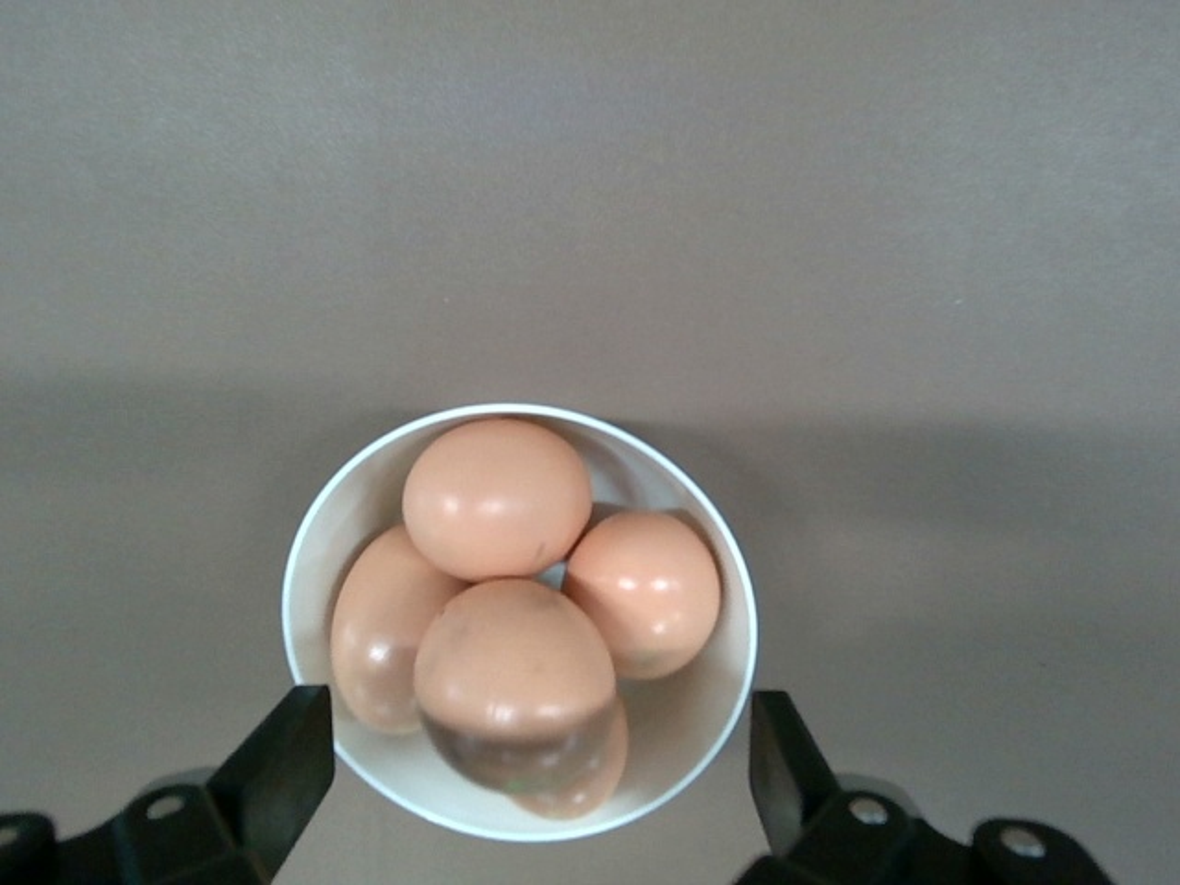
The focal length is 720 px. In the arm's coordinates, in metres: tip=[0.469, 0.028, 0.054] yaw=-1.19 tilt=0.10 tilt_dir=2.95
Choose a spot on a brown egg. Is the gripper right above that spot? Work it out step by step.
Brown egg: at (498, 493)
Going straight down, the gripper lands at: (547, 705)
Offset right in the image ≈ -0.011 m
Offset up in the image ≈ 0.048 m
Image right, in the arm's axes = (cos(yaw), sin(yaw)) = (cos(-1.19), sin(-1.19)) = (0.372, -0.928)
Image up, in the arm's axes = (-sin(yaw), cos(yaw)) = (0.928, 0.372)
Move = offset right × image right + offset up × image up = -0.011 × (0.372, -0.928) + 0.048 × (0.928, 0.372) = (0.040, 0.028) m
New position = tip + move = (0.469, 0.028) + (0.040, 0.028) = (0.509, 0.056) m
Length of the move = √(0.040² + 0.028²) = 0.049 m
Lined up (within 0.02 m)? 0.049 ≥ 0.02, so no
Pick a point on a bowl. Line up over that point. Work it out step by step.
Bowl: at (683, 714)
Going straight down, the gripper lands at: (547, 705)
Offset right in the image ≈ 0.033 m
Offset up in the image ≈ -0.017 m
Image right, in the arm's axes = (cos(yaw), sin(yaw)) = (cos(-1.19), sin(-1.19)) = (0.372, -0.928)
Image up, in the arm's axes = (-sin(yaw), cos(yaw)) = (0.928, 0.372)
Move = offset right × image right + offset up × image up = 0.033 × (0.372, -0.928) + (-0.017) × (0.928, 0.372) = (-0.004, -0.037) m
New position = tip + move = (0.469, 0.028) + (-0.004, -0.037) = (0.465, -0.009) m
Length of the move = √((-0.004)² + (-0.037)²) = 0.037 m
Lined up to begin with (within 0.02 m)? 0.037 ≥ 0.02, so no
